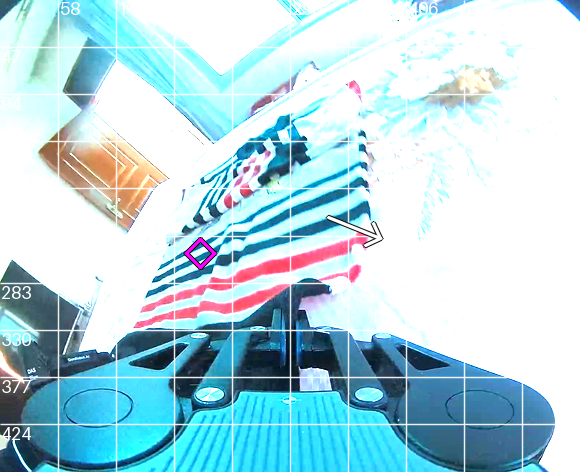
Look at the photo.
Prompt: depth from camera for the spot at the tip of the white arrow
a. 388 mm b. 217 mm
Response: b.

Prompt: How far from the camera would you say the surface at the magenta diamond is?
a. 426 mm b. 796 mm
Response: a.

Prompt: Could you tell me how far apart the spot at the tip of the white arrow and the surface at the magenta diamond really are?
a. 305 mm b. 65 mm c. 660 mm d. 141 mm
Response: a.

